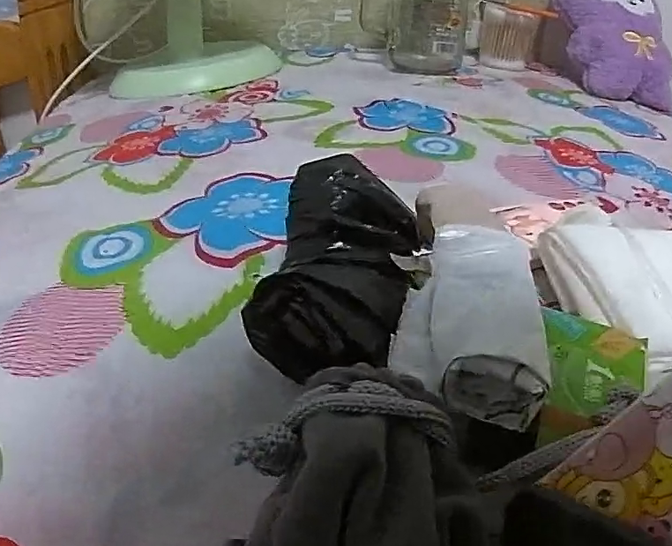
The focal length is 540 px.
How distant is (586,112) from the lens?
0.453 meters

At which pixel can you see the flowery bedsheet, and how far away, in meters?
[42, 344], 0.184 meters

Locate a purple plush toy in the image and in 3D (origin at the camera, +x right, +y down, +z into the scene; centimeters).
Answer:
[613,24], at (28.7, -29.6, 50.2)

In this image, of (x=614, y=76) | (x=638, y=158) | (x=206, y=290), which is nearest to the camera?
(x=206, y=290)

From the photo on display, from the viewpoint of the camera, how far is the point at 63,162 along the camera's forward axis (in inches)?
13.39

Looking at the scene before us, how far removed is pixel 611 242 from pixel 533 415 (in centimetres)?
10.0

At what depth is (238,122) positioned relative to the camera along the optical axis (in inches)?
14.85

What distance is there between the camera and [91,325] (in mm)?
191

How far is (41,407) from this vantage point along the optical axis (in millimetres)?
157

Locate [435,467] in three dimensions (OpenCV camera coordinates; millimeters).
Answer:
(19, 37, 98)

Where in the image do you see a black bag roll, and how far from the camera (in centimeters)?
(329,266), 15.6 centimeters

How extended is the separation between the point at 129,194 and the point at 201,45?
0.929 feet

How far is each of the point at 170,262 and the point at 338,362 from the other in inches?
4.48

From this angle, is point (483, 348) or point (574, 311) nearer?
point (483, 348)

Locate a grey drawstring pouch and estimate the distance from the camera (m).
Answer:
(360, 504), 0.087 m

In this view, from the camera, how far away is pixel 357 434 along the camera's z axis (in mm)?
97

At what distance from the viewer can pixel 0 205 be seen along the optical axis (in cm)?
29.4

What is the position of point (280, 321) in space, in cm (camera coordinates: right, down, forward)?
(-1.5, 1.3, 14.4)

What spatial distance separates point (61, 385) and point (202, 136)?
230mm

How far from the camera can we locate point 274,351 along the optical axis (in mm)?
144

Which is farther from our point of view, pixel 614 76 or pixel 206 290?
pixel 614 76

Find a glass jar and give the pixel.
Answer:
[427, 6]
